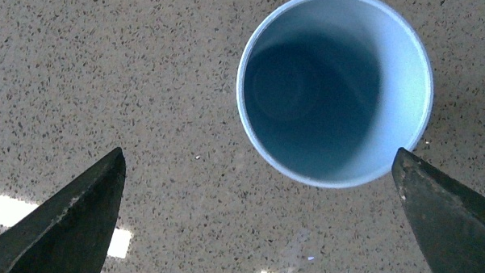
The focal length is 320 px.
gripper advance to level with the blue cup near (x=311, y=115) (inches): 4.2
the blue cup near (x=311, y=115) L/R: right
